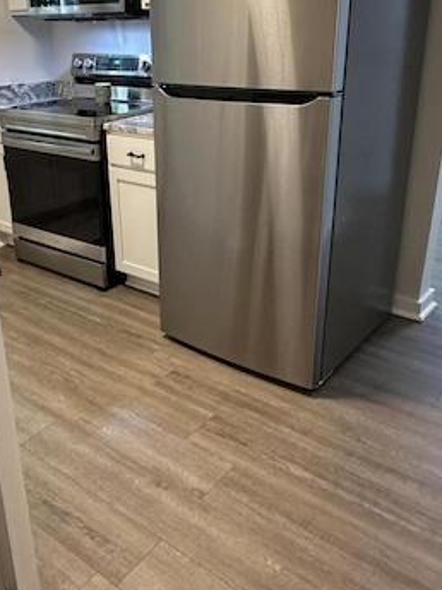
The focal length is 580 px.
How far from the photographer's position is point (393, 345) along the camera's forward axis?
266 centimetres

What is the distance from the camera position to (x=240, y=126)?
6.61 feet

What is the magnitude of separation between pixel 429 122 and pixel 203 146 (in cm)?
102

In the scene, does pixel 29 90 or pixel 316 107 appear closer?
pixel 316 107

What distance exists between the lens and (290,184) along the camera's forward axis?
200 cm

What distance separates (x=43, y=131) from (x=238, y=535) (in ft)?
7.24

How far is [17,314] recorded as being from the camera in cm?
281

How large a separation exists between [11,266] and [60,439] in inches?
65.6

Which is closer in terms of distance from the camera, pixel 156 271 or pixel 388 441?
pixel 388 441

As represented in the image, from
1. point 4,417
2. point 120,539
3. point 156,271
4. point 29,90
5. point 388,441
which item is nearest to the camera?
point 4,417

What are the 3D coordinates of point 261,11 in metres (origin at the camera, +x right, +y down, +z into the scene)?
(0.12, -0.92, 1.82)

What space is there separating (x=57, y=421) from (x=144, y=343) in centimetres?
61

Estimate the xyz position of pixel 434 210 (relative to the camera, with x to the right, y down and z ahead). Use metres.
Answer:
(0.92, -0.39, 2.64)

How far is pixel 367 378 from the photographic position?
2.42 m

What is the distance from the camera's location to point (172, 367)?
246 cm

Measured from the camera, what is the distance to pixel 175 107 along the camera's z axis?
2.16 m

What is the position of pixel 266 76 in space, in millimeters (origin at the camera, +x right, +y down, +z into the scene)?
(141, -736, 1902)

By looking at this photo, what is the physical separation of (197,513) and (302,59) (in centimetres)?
142

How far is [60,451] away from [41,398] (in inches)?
12.7

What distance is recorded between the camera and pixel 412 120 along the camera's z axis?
248 centimetres

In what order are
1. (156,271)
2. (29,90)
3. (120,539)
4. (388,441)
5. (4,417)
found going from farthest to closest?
(29,90), (156,271), (388,441), (120,539), (4,417)

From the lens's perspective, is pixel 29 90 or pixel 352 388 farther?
pixel 29 90

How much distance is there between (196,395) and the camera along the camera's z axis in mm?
2297
